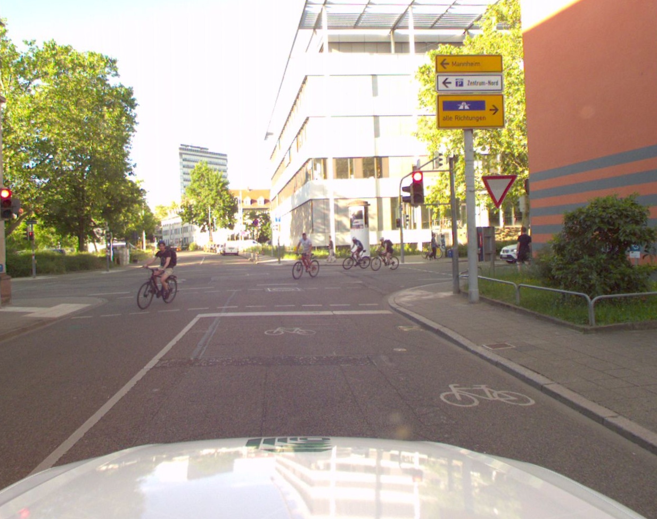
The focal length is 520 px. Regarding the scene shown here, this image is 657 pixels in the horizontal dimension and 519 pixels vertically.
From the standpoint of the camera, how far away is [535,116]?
1726 cm

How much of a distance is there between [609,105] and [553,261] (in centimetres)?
652

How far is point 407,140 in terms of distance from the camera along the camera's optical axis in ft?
159

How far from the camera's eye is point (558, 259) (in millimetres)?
9878

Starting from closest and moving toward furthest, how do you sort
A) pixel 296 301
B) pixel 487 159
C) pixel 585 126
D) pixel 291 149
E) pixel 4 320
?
pixel 4 320 → pixel 296 301 → pixel 585 126 → pixel 487 159 → pixel 291 149

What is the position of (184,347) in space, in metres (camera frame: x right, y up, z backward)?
(-2.18, -1.30, -7.61)

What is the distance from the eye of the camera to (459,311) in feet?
35.4

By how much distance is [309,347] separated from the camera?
7.70 meters

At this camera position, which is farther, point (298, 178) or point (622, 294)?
point (298, 178)

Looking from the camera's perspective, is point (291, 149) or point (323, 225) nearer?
point (323, 225)

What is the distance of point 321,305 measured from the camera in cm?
1274

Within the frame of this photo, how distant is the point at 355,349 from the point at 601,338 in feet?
11.0

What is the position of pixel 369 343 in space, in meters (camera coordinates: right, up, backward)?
(0.59, -1.27, -8.12)

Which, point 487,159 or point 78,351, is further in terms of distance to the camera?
point 487,159

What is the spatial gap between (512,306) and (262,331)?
4866 millimetres

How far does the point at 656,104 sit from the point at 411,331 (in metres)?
8.54

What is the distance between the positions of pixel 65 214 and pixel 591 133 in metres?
42.2

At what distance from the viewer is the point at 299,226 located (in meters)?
56.6

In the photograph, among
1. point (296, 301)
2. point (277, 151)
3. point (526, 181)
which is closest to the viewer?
point (296, 301)

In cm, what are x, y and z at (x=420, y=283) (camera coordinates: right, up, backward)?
(302, -80, -1795)

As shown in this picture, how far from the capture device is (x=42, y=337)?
30.7 ft

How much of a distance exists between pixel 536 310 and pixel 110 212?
136ft

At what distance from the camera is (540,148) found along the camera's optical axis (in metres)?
17.1
